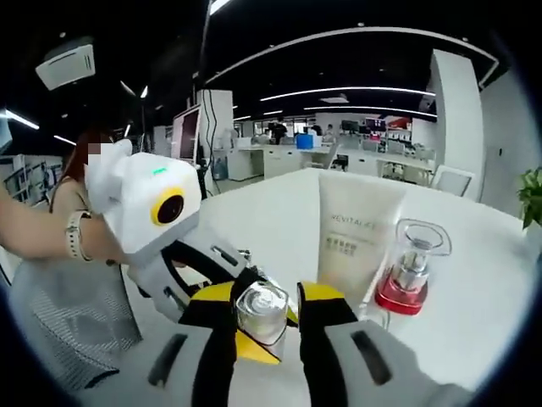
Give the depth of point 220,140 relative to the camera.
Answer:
It's about 3905 mm away.
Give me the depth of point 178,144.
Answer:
Point 178,144 sits about 714 mm away.
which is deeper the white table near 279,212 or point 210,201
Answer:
I'd go with point 210,201.
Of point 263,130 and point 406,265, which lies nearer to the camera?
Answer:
Point 406,265 is the nearer one.
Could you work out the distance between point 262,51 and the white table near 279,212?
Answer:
Close to 3453 mm.
